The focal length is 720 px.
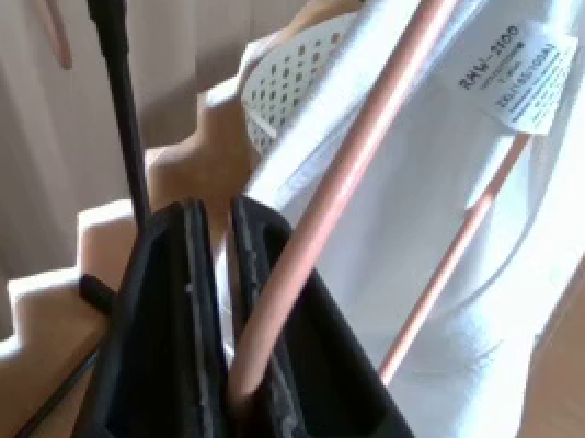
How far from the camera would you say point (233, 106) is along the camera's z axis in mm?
1567

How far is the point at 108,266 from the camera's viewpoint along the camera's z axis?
1.34 meters

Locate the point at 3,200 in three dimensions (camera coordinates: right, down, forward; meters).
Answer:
(-0.431, -0.030, 1.017)

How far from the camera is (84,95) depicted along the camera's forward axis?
3.463ft

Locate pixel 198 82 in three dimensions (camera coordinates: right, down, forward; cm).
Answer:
(-18.4, -26.4, 138.4)

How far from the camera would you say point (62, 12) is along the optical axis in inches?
35.62

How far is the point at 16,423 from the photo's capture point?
1167 mm

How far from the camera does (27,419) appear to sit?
1.17 m

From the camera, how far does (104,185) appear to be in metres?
1.28

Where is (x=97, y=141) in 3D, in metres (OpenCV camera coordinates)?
(-0.326, -0.132, 1.171)

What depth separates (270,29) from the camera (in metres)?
1.53

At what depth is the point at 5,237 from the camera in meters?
1.08
